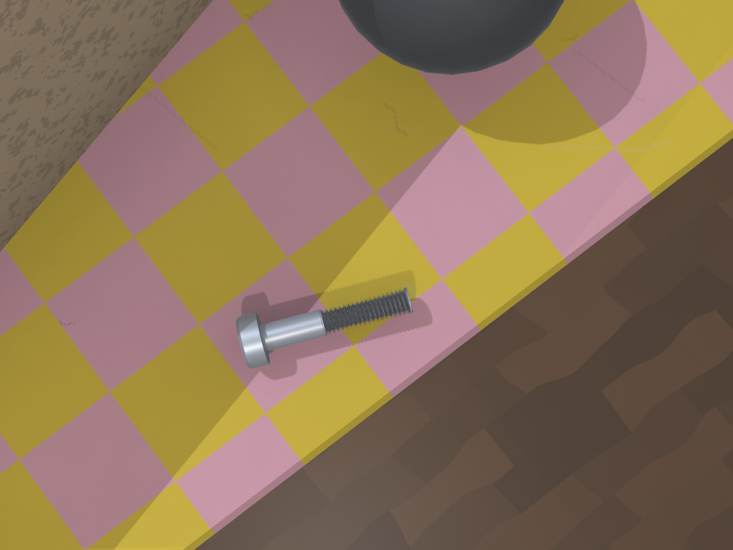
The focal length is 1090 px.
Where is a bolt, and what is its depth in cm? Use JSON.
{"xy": [311, 325], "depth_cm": 30.7}
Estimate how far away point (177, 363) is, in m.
0.317
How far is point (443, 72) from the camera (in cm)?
29.4
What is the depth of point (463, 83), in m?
0.324
